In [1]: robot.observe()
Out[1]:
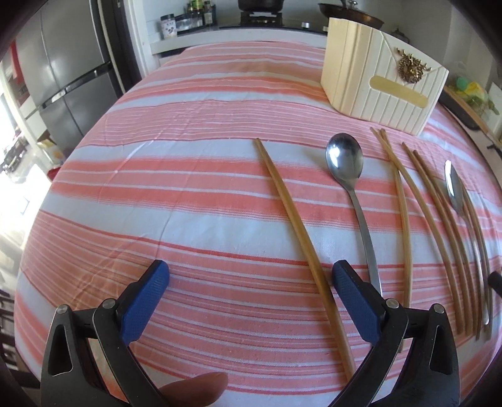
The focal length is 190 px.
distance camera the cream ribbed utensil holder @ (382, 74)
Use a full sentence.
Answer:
The depth at the cream ribbed utensil holder @ (382, 74) is 13.9cm.
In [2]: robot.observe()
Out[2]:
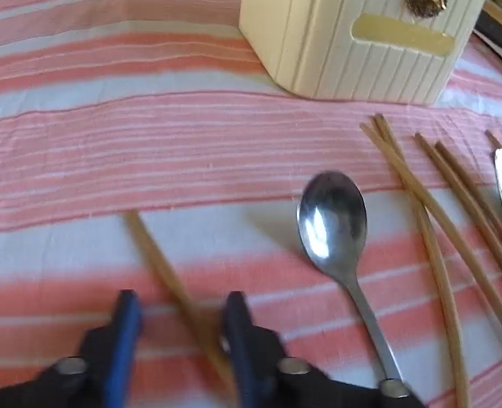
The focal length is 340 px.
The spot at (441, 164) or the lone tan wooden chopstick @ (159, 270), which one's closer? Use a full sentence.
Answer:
Between the spot at (441, 164) and the lone tan wooden chopstick @ (159, 270), the nearer to the camera turns out to be the lone tan wooden chopstick @ (159, 270).
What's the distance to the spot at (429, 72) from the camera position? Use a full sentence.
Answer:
Seen from the camera, the spot at (429, 72) lies at a depth of 21.7cm.
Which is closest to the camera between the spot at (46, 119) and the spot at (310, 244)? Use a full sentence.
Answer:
Between the spot at (310, 244) and the spot at (46, 119), the nearer to the camera turns out to be the spot at (310, 244).
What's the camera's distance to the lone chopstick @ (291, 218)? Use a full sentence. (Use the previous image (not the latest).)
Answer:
The distance between the lens and the lone chopstick @ (291, 218) is 12.6cm.
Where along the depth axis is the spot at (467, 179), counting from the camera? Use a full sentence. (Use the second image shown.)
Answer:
Along the camera's viewing axis, the spot at (467, 179) is 20.0cm out.
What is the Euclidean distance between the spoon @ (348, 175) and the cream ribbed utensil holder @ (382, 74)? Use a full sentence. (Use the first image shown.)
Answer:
The 3D distance between the spoon @ (348, 175) and the cream ribbed utensil holder @ (382, 74) comes to 14.1cm.
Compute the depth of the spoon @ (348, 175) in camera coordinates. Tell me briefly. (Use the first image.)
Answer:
The distance between the lens and the spoon @ (348, 175) is 14.0cm.
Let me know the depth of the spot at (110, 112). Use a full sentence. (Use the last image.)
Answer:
Along the camera's viewing axis, the spot at (110, 112) is 17.5cm out.
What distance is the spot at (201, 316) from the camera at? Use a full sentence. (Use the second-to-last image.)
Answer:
Judging by eye, the spot at (201, 316) is 9.4cm from the camera.
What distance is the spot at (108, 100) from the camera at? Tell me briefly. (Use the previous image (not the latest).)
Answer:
Measured from the camera, the spot at (108, 100) is 59.0cm away.
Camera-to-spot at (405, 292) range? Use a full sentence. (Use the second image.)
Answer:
The picture puts the spot at (405, 292) at a depth of 14.2cm.
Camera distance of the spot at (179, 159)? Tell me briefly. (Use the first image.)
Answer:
From the lens, the spot at (179, 159) is about 16.1cm away.
